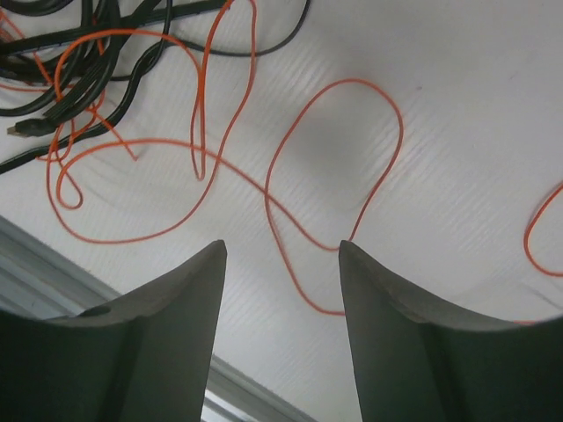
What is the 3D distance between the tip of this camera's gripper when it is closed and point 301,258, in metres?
0.10

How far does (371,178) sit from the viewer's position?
0.732 feet

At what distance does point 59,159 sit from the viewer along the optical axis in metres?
0.22

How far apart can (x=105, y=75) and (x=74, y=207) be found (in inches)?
4.61

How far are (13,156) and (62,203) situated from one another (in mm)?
46

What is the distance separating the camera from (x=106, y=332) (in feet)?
0.18

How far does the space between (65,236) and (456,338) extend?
0.30 metres

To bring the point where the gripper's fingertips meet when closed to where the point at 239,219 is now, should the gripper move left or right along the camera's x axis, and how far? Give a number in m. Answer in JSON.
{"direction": "left", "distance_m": 0.033}

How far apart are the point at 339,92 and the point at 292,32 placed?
0.144ft

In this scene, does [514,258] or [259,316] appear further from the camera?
[259,316]

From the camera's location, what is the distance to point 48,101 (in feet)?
0.70

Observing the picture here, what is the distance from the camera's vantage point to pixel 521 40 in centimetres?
18.7

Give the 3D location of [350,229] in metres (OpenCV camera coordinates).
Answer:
(0.044, 0.013, 0.238)

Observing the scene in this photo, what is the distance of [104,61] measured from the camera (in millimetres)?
195

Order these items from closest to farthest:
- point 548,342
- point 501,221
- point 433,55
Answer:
point 548,342, point 433,55, point 501,221

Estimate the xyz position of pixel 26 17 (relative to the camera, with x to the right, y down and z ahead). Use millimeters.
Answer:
(-165, -122, 215)

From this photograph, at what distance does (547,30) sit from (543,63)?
16 mm

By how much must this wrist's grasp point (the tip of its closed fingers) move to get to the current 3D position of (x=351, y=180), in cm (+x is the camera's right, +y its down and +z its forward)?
(4.3, -3.7, 7.6)

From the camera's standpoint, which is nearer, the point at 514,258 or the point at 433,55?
the point at 433,55

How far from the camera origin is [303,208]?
0.24 meters

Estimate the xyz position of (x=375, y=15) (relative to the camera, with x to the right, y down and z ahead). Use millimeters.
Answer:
(49, -109, 191)

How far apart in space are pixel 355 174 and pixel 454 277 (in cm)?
10.3

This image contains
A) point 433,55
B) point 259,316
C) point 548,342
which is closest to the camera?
point 548,342

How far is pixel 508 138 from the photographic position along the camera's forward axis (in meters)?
0.20

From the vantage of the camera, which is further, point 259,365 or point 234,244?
point 259,365

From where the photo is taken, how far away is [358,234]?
23.8cm

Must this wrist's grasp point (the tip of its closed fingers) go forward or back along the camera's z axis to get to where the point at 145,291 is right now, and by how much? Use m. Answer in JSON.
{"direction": "back", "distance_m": 0.058}
